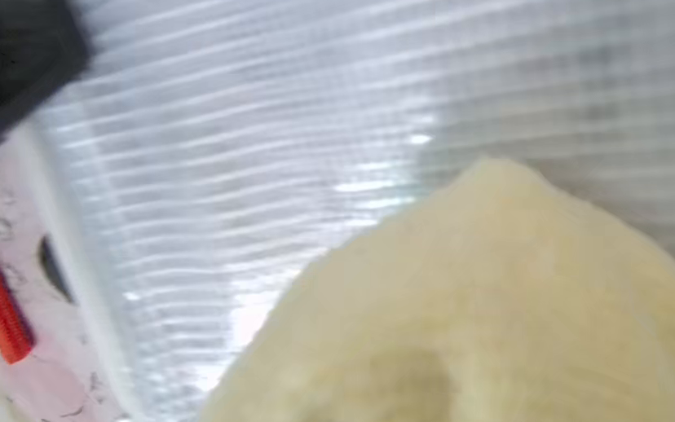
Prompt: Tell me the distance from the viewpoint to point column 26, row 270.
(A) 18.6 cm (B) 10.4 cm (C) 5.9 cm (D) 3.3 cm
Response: A

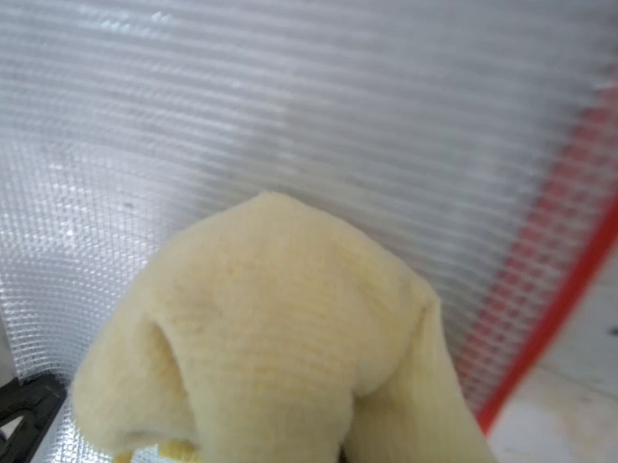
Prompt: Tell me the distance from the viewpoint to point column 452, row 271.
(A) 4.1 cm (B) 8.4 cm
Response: B

